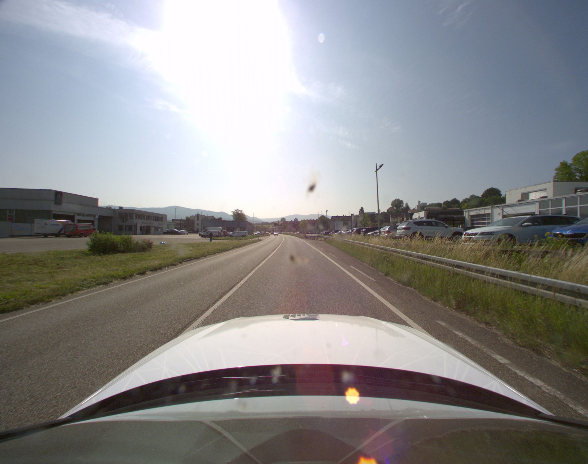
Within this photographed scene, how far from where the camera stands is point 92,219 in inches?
1991

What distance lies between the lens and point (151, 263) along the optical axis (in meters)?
10.2

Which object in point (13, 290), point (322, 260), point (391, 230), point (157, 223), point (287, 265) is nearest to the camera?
point (13, 290)

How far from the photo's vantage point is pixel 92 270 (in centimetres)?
833

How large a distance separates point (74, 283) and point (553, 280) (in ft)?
34.8

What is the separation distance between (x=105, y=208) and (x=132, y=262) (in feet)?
201

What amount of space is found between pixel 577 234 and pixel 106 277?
50.5 feet

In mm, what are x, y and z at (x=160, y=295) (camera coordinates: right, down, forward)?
(-3566, 1652, 5712)

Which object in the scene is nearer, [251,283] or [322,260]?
[251,283]

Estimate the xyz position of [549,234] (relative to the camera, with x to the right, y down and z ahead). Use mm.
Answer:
(9054, 141, 7925)

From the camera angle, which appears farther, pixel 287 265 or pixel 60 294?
pixel 287 265

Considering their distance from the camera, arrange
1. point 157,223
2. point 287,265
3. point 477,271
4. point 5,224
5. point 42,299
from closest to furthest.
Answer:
point 477,271, point 42,299, point 287,265, point 5,224, point 157,223

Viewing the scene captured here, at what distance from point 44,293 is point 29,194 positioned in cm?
5608

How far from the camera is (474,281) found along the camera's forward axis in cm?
441

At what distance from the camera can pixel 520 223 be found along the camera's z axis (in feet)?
29.4

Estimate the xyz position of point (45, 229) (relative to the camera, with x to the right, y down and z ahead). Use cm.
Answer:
(-4045, -16, 3527)

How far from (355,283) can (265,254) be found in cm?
952

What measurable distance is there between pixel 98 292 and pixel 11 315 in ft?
5.49

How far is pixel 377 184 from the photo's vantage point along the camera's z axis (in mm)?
17102

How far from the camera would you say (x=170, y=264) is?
34.5ft

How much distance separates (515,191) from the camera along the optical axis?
155 feet

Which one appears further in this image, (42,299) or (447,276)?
(42,299)

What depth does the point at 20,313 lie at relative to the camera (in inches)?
179
